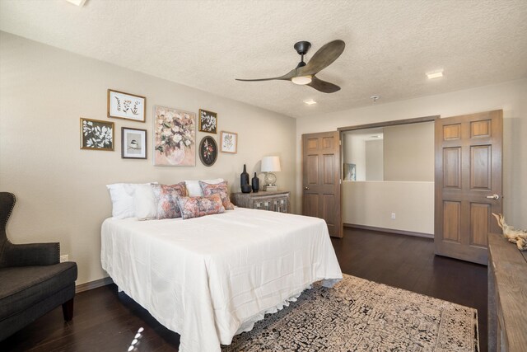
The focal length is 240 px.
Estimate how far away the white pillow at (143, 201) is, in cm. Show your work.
Edges: (143, 184), (146, 219)
Actual size ≈ 38.6 cm
Apparent size = √((146 - 143)² + (219 - 184)²) = 35 px
Depth = focal length × actual size / apparent size = 240 × 38.6 / 35 = 264.7 cm
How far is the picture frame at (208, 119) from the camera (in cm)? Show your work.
Edges: (207, 110), (207, 133)
Actual size ≈ 35.9 cm
Apparent size = 133 - 110 = 23 px
Depth = focal length × actual size / apparent size = 240 × 35.9 / 23 = 374.6 cm
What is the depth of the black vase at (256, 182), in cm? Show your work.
Edges: (255, 172), (255, 192)
Actual size ≈ 36.5 cm
Apparent size = 192 - 172 = 20 px
Depth = focal length × actual size / apparent size = 240 × 36.5 / 20 = 438.0 cm
